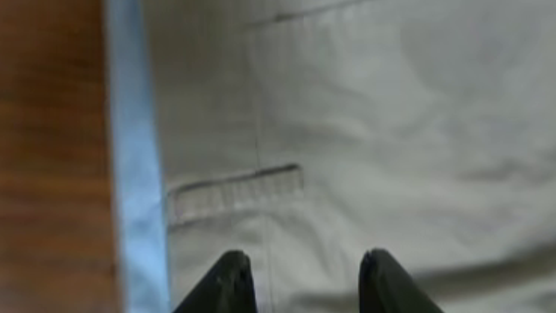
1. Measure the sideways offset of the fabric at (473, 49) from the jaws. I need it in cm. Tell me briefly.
Measured left/right from the fingertips, the fabric at (473, 49) sits 8.7 cm right.
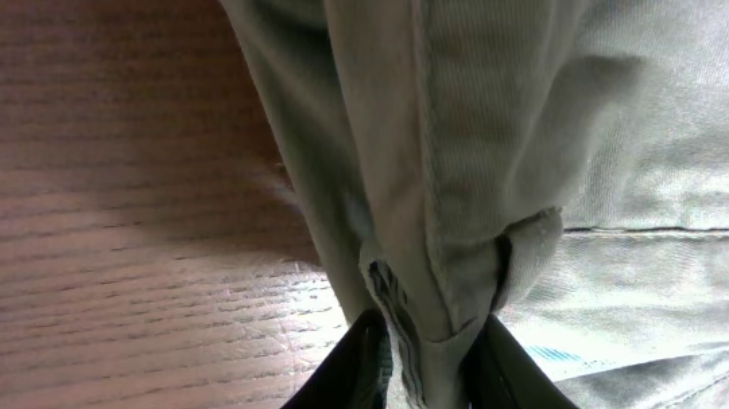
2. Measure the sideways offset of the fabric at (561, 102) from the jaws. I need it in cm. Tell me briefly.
Measured left/right from the fingertips, the fabric at (561, 102) sits 2.9 cm right.
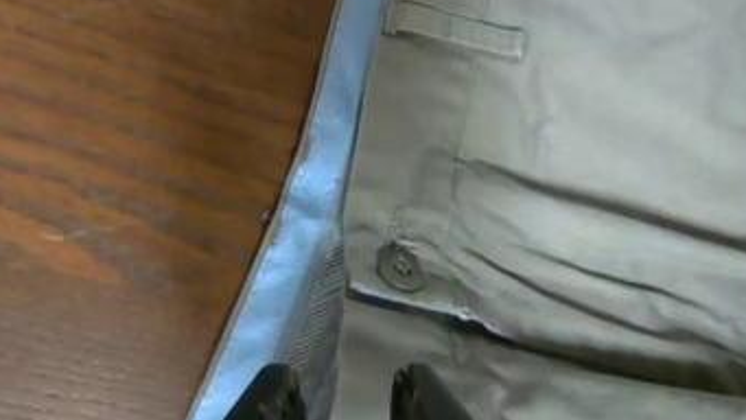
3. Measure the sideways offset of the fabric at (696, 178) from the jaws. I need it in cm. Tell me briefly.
Measured left/right from the fingertips, the fabric at (696, 178) sits 13.2 cm right.
